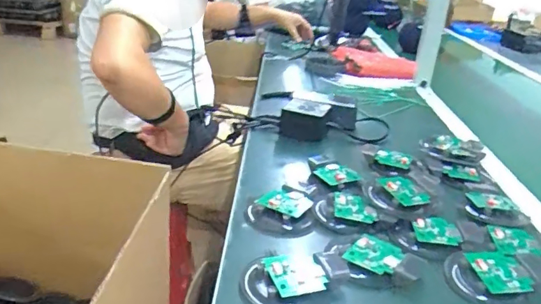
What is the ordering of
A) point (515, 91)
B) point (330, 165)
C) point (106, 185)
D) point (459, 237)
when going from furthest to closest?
point (515, 91) → point (106, 185) → point (330, 165) → point (459, 237)

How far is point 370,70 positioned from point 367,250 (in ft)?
2.725

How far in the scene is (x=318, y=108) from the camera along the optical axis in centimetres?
86.7

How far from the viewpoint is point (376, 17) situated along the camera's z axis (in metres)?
1.830

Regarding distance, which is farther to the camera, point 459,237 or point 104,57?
point 104,57

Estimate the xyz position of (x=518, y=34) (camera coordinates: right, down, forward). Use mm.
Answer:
(981, -465, 1915)

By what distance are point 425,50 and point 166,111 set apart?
65.8 centimetres

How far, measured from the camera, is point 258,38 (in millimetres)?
2017

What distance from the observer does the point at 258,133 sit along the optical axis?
2.871ft

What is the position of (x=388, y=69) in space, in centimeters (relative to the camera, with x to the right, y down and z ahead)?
(31.1, -21.6, 127.6)

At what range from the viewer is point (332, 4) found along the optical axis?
4.610 feet

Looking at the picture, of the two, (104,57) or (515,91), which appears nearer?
(104,57)

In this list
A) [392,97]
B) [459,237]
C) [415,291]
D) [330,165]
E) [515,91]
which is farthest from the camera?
[515,91]

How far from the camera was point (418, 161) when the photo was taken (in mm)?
803

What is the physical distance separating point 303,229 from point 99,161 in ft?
1.468

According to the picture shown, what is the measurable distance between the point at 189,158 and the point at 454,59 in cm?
151.0

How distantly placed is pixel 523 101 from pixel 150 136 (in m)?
1.605

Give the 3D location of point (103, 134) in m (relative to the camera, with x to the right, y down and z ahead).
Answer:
(-0.411, -0.043, 1.194)

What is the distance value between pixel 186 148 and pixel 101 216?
0.953 ft

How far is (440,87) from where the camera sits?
2.298m

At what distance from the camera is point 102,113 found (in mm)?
1123

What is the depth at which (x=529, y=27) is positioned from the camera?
190.4 cm
